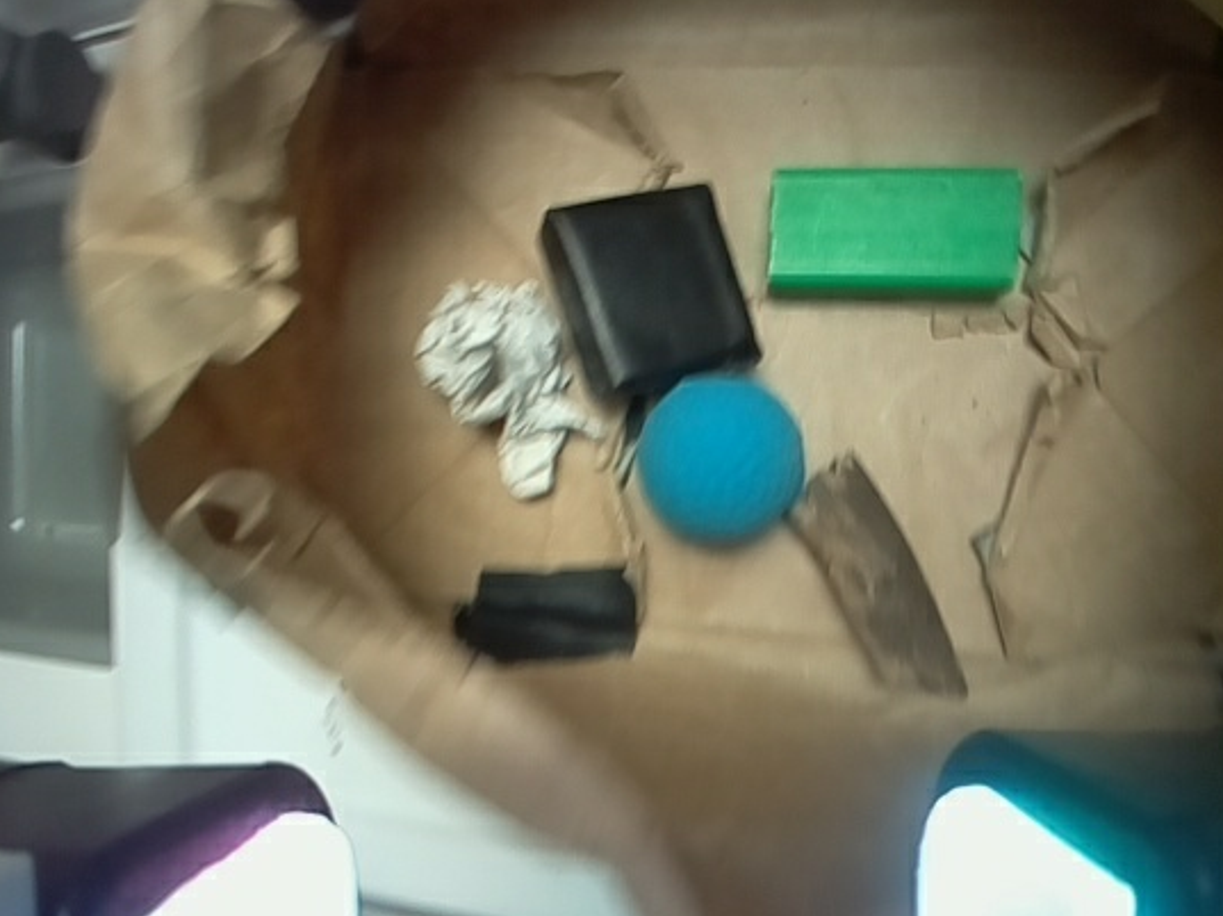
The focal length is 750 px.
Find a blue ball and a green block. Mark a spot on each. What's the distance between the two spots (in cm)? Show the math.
Blue ball: pixel (718, 459), depth ≈ 16.8 cm
Green block: pixel (855, 231), depth ≈ 17.9 cm
Difference across the image ≈ 6.7 cm
Depth difference = 17.9 − 16.8 = 1.1 cm
Total distance = √(difference across the image² + depth difference²) = √(6.7² + 1.1²) = 6.8 cm
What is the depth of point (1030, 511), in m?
0.188
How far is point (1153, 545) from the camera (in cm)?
18.3
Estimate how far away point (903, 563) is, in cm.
18.7
